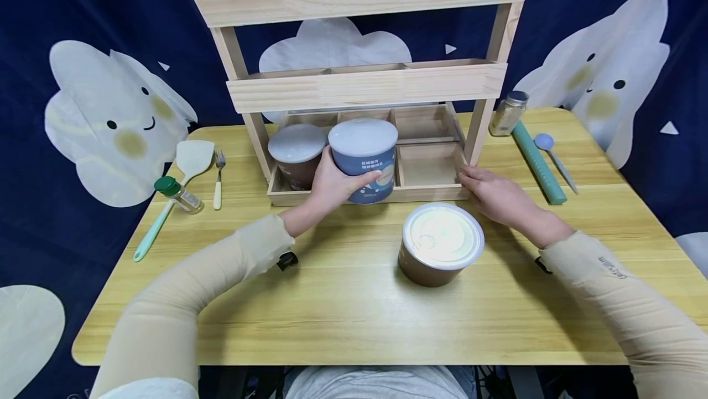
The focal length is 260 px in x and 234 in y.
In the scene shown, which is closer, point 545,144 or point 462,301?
point 462,301

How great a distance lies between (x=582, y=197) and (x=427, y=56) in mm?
451

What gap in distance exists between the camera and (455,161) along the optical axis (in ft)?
1.846

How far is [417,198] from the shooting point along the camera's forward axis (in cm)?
51.5

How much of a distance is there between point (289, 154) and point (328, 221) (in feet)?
0.531

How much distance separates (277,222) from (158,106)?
21.61 inches

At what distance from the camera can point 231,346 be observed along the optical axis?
396 mm

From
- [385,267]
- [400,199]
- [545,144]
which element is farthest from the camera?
[545,144]

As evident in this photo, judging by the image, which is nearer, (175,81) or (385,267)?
(385,267)

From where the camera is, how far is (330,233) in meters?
0.501

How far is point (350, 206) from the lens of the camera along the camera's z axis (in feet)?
1.731

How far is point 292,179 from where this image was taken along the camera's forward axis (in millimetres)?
501

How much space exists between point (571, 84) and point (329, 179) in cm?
68.0

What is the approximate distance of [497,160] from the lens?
56.8 centimetres

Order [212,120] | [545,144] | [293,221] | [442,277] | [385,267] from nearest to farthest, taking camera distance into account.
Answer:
[293,221] → [442,277] → [385,267] → [545,144] → [212,120]

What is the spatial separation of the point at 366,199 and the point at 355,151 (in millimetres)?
106

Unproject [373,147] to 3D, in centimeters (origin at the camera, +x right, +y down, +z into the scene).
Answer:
(2.5, -8.3, 37.7)

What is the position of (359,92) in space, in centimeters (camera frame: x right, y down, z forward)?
(0.4, -17.3, 38.0)

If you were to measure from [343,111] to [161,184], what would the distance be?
415 mm

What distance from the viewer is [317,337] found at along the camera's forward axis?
1.307 ft

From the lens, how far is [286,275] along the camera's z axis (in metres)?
0.455

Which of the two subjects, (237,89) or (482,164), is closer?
(237,89)

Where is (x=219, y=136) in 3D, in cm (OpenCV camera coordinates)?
(-37.6, -18.9, 71.0)
